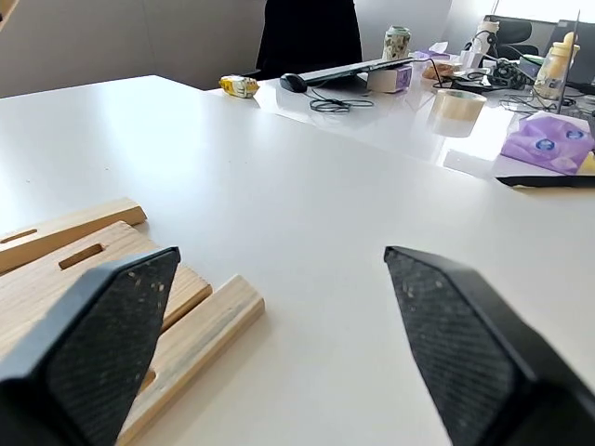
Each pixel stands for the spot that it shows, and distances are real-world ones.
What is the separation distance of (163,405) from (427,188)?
376 millimetres

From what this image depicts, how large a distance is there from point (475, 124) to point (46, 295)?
78.0cm

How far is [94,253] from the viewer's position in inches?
9.63

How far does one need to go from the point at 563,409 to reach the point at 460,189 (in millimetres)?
398

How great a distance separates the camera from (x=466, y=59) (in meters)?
1.038

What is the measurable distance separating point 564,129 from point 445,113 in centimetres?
26.7

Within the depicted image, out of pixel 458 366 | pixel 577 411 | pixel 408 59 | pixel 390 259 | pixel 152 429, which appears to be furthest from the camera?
pixel 408 59

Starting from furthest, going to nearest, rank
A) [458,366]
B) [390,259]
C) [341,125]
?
[341,125]
[390,259]
[458,366]

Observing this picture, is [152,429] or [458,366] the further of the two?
[152,429]

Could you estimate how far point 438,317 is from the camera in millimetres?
70

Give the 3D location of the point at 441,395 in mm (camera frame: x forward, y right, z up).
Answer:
(69, 36, -38)

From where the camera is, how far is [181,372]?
169 millimetres

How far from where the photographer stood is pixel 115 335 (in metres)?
0.067

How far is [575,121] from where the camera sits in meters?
0.437

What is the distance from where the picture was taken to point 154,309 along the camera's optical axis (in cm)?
8.4

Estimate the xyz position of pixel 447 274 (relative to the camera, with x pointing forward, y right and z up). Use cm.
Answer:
(6.7, 3.7, -0.9)

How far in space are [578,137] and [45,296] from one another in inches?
27.42

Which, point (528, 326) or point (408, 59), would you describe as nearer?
point (528, 326)

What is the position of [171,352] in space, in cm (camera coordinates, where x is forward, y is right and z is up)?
(17.6, -7.5, -7.1)

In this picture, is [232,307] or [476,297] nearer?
[476,297]

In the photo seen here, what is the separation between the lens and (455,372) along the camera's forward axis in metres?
0.064

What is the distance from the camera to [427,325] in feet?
0.245

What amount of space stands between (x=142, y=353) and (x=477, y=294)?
8.4 centimetres
